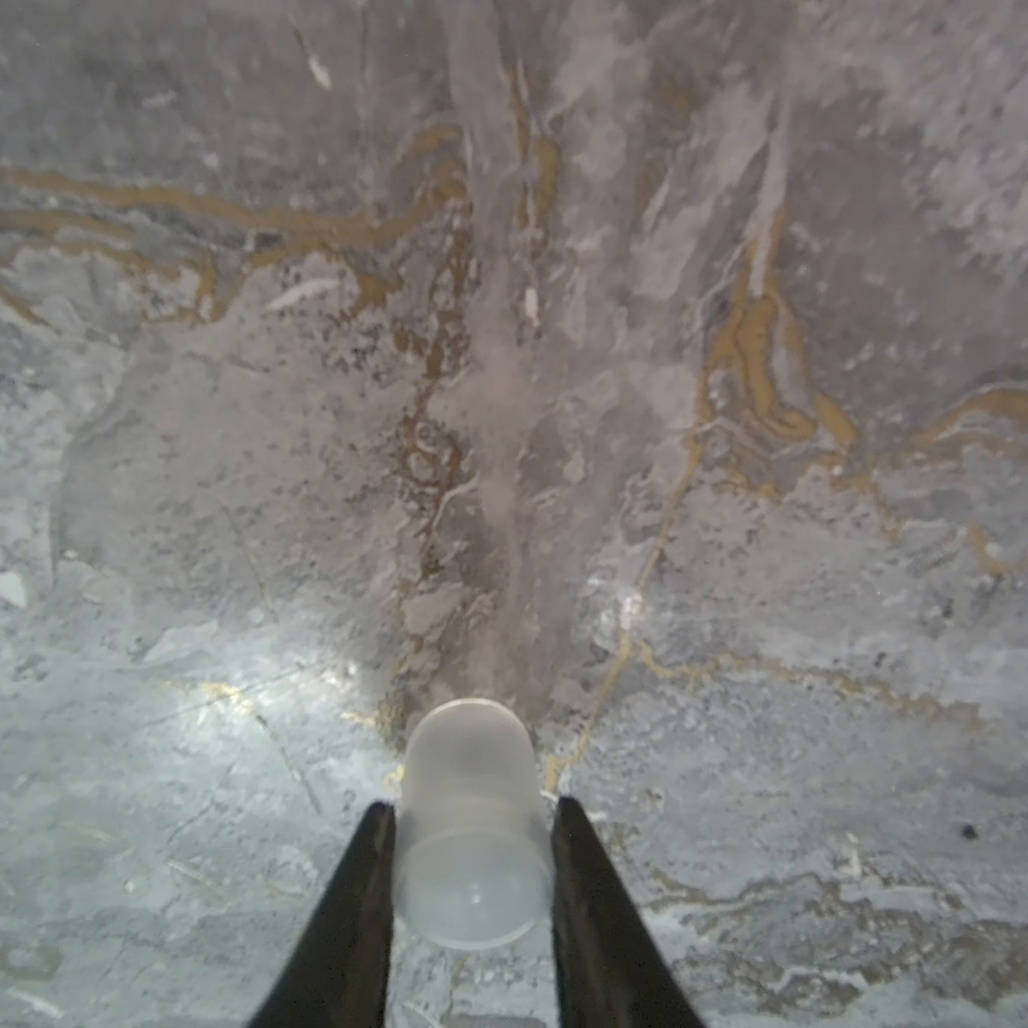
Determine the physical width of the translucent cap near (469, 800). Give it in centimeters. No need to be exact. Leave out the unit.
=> 2
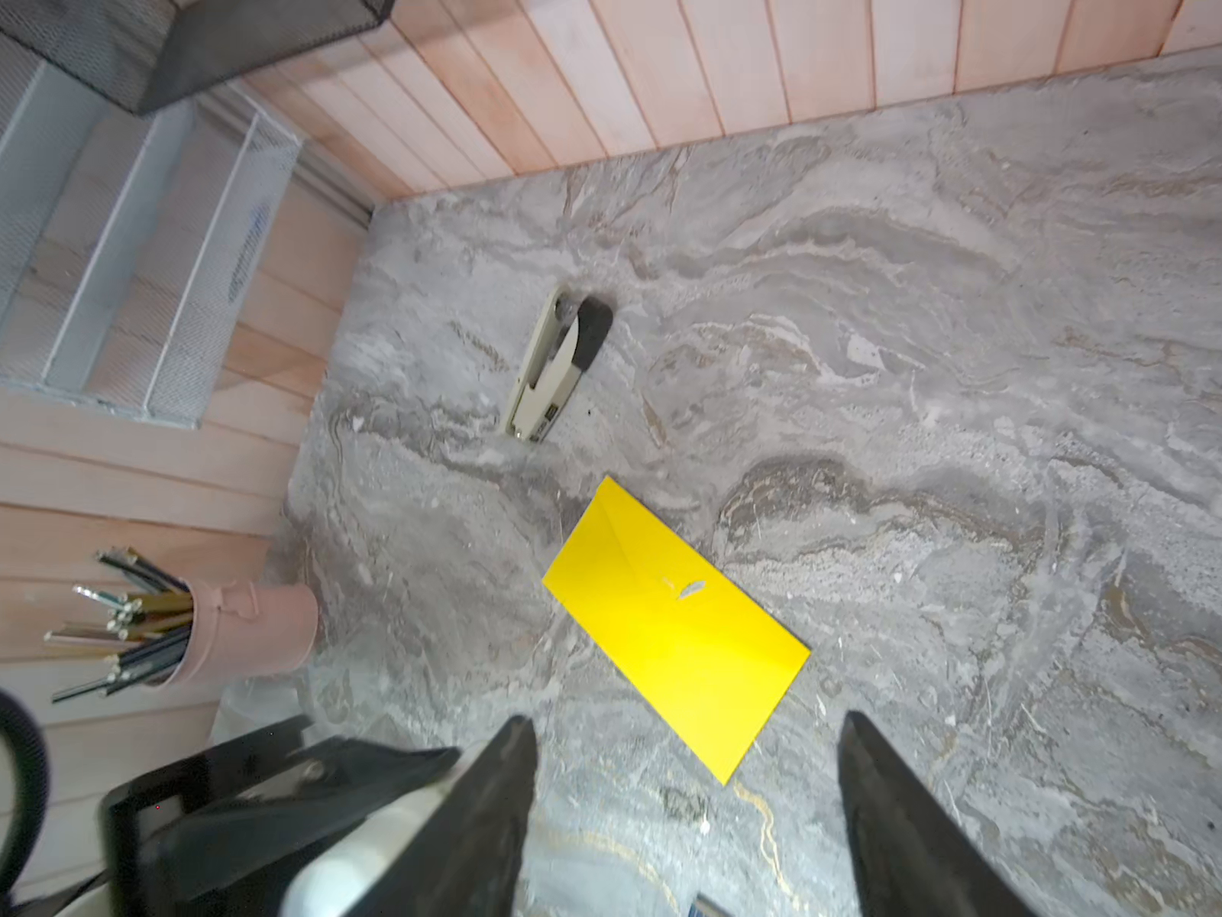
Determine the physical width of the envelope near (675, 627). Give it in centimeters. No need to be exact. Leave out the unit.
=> 11
